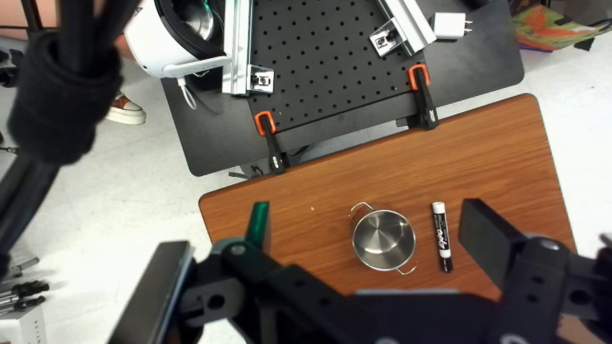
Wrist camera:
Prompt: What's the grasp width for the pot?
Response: 10.4 cm

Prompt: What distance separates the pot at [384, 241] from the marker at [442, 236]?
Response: 10.0 cm

